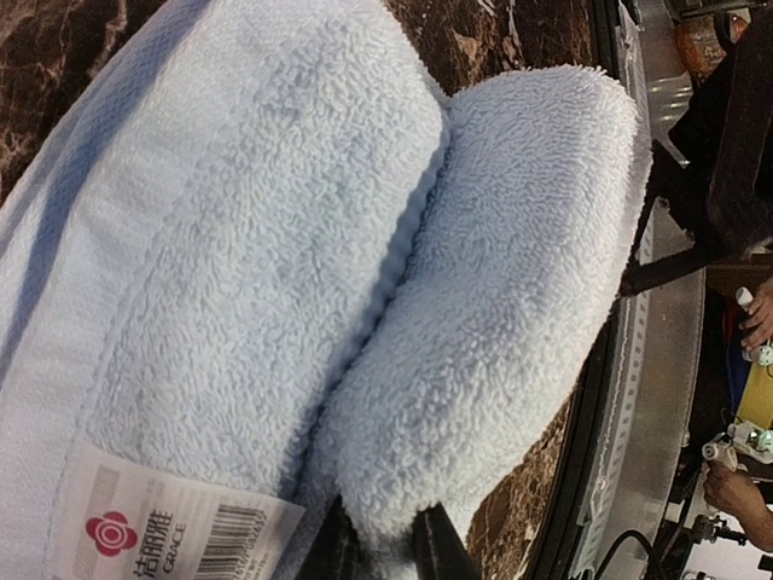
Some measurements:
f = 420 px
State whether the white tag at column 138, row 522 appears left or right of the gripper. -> left
